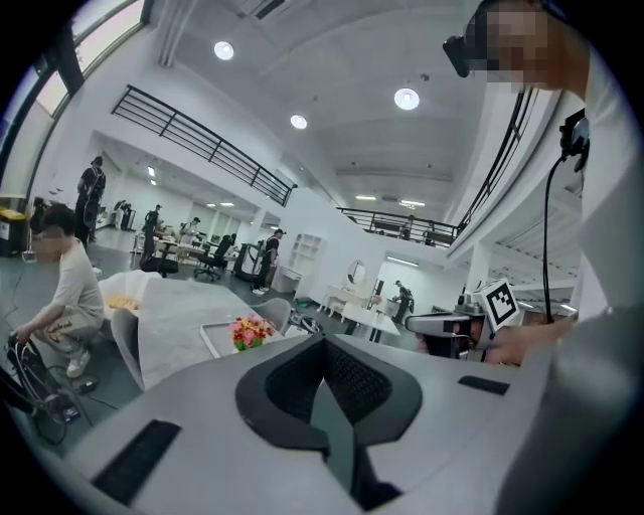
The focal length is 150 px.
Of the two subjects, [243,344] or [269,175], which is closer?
[243,344]

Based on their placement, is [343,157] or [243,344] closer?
[243,344]

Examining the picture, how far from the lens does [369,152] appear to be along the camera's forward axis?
183.92 inches

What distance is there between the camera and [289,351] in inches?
3.23

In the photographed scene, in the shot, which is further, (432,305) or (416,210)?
(416,210)

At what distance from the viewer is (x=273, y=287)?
163.96 inches

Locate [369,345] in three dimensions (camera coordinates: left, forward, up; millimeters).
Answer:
(-31, 89, -56)

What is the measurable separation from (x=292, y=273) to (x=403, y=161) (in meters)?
5.335

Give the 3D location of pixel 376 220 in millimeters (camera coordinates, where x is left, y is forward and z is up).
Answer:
(-1974, 5155, 1394)

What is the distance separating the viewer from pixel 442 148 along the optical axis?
10.598ft

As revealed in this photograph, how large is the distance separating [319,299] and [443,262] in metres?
3.851

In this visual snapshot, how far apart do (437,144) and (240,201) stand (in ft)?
20.660

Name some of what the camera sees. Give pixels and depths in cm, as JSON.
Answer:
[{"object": "flower", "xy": [252, 332], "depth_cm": 43.8}]

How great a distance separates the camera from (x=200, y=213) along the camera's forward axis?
5.273 metres

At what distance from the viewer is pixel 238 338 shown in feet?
1.402

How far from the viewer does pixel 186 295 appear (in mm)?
771

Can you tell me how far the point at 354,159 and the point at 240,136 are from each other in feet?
13.527

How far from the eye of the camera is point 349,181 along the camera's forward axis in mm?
6670
